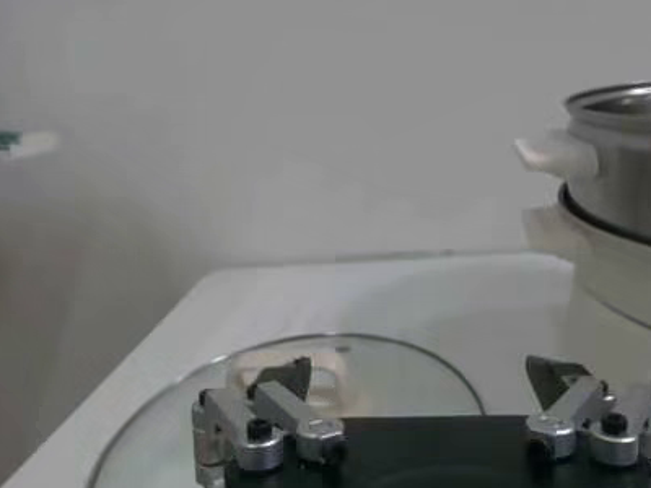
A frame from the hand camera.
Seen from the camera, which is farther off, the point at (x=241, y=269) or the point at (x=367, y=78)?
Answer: point at (x=241, y=269)
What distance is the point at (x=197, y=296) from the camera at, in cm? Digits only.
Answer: 68.7
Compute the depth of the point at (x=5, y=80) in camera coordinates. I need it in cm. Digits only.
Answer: 74.0
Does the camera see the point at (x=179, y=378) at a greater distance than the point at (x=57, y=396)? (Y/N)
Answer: N
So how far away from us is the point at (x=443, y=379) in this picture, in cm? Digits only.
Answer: 43.8
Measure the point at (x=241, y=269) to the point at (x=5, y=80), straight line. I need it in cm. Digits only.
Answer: 38.6
